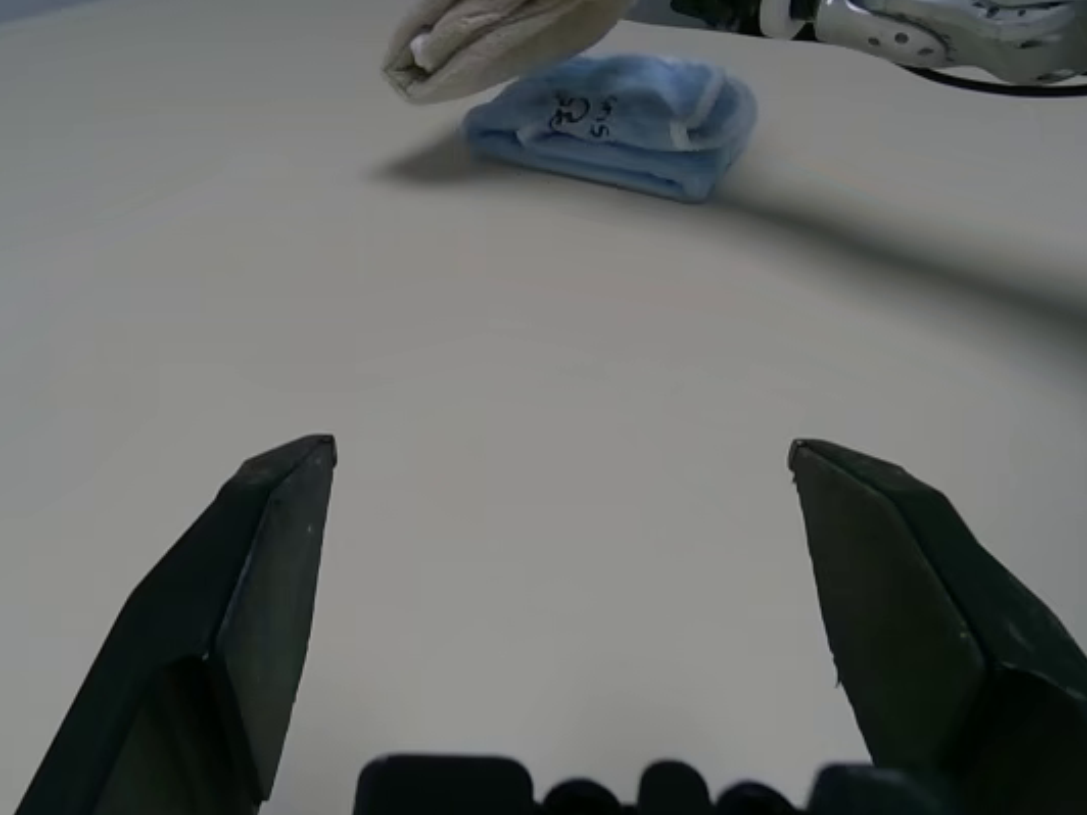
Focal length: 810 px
Would a ruler show the small light-blue folded towel as wider than 3 centimetres?
A) Yes
B) No
A)
How long is the small light-blue folded towel in reality?
A) 21.3 centimetres
B) 14.9 centimetres
C) 30.3 centimetres
B)
Depth of the small light-blue folded towel from the viewer?
A) 31.1 centimetres
B) 20.9 centimetres
C) 46.2 centimetres
C)
